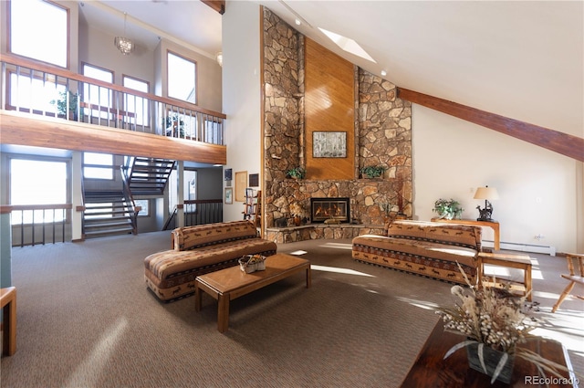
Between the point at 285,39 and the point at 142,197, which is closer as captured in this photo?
the point at 285,39

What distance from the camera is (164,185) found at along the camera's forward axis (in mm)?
8656

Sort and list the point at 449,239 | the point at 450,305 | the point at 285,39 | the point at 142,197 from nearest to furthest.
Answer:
the point at 450,305 → the point at 449,239 → the point at 285,39 → the point at 142,197

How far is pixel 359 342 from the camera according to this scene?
2.07 metres

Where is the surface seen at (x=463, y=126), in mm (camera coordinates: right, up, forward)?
(4111, 1622, 5660)

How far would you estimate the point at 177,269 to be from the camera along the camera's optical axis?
2.86 meters

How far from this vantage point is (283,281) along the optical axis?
3.42 m

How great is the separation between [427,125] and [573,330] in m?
5.01

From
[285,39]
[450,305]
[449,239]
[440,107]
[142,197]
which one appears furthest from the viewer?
[142,197]

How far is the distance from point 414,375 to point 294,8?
6.52 meters

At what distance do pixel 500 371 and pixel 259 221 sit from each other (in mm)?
5382

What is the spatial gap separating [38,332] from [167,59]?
898 cm

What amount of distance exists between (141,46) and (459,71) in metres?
10.0

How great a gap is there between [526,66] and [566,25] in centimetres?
86

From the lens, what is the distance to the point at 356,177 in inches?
266

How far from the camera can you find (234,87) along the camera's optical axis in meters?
7.01

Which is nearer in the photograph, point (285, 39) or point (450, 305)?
point (450, 305)

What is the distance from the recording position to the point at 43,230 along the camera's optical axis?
18.8ft

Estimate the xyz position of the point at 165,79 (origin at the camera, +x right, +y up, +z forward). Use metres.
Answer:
(-4.48, 4.05, 8.36)

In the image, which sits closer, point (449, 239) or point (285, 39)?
point (449, 239)

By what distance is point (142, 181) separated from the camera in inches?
313

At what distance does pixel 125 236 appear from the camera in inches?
266

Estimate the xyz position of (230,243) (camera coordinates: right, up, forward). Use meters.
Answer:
(-1.03, -0.82, 3.94)
